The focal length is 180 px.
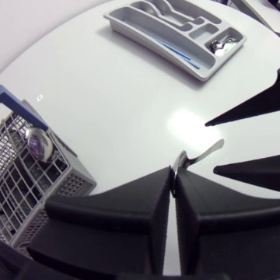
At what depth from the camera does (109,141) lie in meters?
0.326

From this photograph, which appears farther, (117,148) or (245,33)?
(245,33)

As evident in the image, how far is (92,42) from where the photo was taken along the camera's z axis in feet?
1.456

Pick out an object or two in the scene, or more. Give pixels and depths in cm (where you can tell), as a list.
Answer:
- spoon (223, 42): 42.2 cm
- basket (2, 166)
- round-ended metal utensil (37, 140): 17.3 cm

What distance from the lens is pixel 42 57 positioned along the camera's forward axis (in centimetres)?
43.4

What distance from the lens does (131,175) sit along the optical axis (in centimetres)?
30.0

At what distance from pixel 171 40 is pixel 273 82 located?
31.8 cm

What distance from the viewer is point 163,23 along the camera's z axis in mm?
393

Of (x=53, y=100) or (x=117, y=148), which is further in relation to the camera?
(x=53, y=100)

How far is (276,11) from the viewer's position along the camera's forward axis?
0.609 meters

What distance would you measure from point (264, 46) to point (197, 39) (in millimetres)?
277

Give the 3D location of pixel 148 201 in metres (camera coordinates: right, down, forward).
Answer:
(0.002, 0.019, 0.052)

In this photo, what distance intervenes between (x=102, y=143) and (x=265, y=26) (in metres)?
0.804

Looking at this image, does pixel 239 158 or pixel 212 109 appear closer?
pixel 239 158

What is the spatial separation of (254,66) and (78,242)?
0.545 m

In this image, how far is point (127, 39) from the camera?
1.450 ft

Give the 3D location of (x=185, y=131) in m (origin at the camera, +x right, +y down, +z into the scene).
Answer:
(0.086, -0.015, 0.327)

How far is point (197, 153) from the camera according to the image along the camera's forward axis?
1.014ft
